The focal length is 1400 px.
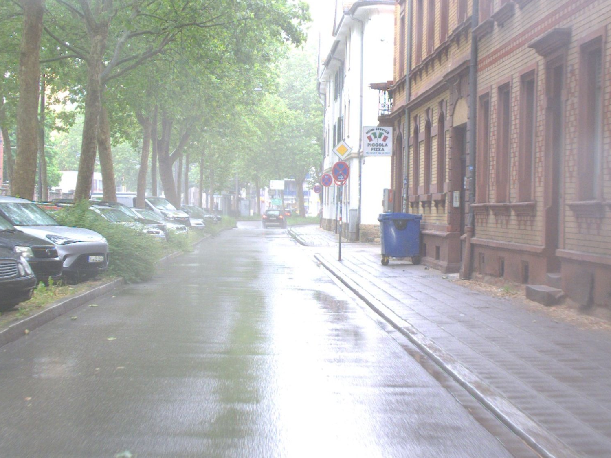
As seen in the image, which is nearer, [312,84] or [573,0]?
[573,0]

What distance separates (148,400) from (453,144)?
73.8 ft

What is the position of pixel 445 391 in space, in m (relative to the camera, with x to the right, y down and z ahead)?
(1.18, 1.37, 11.88)

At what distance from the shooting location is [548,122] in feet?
70.8

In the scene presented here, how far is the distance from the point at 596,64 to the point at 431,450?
34.9 ft

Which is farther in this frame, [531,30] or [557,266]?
[531,30]

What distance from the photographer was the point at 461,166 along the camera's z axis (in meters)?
30.9

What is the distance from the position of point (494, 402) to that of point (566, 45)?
9.77 m

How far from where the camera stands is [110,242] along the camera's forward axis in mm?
25614

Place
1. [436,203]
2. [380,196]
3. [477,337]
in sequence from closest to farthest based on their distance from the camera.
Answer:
[477,337]
[436,203]
[380,196]

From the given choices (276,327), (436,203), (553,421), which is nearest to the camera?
(553,421)

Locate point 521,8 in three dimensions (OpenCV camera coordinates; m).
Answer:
(3.64, -3.70, 23.62)

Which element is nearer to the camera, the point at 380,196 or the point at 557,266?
the point at 557,266

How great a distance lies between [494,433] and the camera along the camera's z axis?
9831mm

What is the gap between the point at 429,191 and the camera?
37992 millimetres

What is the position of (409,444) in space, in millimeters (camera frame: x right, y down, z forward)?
(687, 1410, 9196)

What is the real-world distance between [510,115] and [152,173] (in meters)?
35.9

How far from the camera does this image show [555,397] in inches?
441

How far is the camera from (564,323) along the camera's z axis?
1740cm

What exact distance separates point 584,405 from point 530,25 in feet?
43.9

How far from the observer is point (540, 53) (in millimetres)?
22256

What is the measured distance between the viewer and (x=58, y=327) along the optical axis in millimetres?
16819

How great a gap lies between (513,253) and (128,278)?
724cm
